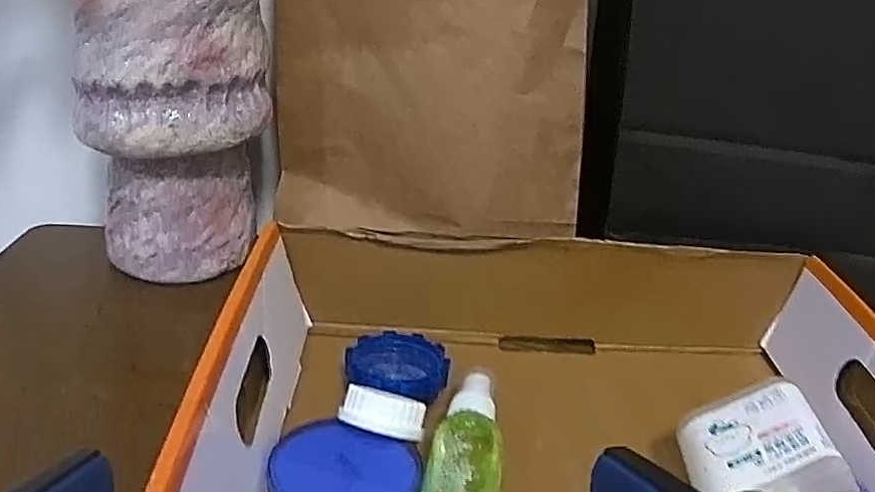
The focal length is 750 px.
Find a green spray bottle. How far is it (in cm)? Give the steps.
Position in the image: (461, 467)
Edges: (429, 452), (502, 458)
Size in pixels = sqrt((502 - 429)^2 + (458 - 452)^2) = 73 px
True size: about 3.1 cm
Depth = focal length * true size / size in pixels = 750 * 3.1 / 73 = 31.8 cm
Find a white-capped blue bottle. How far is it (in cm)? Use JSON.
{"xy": [381, 408], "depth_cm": 33.3}
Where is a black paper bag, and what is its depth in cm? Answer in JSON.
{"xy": [780, 52], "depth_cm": 38.4}
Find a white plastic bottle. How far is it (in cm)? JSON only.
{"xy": [763, 444], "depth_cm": 27.3}
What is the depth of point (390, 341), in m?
0.401
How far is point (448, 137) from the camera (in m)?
0.474
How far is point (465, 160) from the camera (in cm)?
47.6
